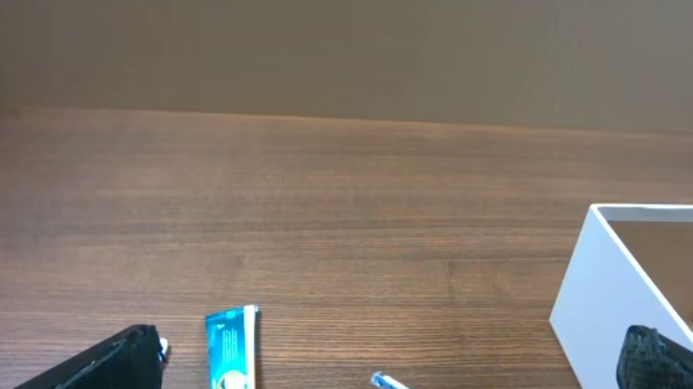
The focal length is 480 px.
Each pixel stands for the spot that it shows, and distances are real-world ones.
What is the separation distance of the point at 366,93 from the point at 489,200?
0.729 feet

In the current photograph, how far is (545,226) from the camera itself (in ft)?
1.403

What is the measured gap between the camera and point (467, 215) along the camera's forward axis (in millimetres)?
441

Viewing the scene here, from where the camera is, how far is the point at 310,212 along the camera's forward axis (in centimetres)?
44.0

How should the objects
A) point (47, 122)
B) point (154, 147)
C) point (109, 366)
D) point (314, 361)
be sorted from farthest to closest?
point (47, 122) > point (154, 147) > point (314, 361) > point (109, 366)

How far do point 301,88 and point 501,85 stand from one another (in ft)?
0.826

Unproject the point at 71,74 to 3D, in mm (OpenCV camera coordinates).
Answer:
(-327, -144, 596)

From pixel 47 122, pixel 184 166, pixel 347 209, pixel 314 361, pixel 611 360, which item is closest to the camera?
pixel 611 360

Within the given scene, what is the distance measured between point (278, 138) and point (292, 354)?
1.012 ft

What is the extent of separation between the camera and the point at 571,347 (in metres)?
0.295

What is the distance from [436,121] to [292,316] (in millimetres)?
369

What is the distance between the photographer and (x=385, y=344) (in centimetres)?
31.3

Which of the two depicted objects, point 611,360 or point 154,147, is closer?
point 611,360

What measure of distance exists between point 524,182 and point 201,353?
1.164 feet

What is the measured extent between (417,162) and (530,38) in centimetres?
21.0

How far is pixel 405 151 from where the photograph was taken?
545mm

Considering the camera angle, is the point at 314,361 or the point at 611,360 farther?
the point at 314,361

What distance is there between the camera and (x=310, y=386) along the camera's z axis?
287 mm

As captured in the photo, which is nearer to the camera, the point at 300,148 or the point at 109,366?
the point at 109,366

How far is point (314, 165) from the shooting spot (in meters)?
0.512

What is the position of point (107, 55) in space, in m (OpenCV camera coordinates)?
(-0.278, -0.164, 0.582)

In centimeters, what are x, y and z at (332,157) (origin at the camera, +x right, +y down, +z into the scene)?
(-1.4, -4.1, 52.9)

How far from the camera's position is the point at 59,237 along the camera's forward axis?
0.402 metres
